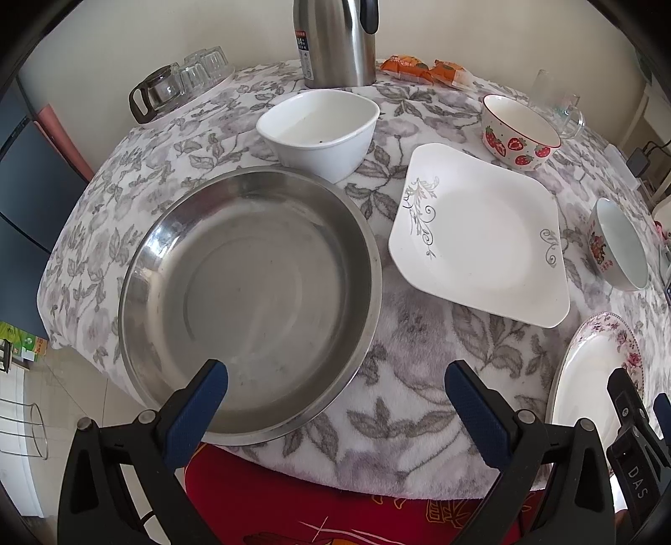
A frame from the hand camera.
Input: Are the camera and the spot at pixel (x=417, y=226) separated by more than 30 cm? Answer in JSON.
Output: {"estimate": false}
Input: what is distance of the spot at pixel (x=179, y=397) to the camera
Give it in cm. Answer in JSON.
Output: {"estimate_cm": 7.3}
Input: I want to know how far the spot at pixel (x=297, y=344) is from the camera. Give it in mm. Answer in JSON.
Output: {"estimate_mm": 189}
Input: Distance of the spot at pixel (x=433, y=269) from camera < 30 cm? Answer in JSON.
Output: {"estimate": true}
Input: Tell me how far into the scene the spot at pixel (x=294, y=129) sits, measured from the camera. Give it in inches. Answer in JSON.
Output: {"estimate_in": 9.9}
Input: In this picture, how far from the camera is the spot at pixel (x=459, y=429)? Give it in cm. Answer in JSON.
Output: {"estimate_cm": 15.2}
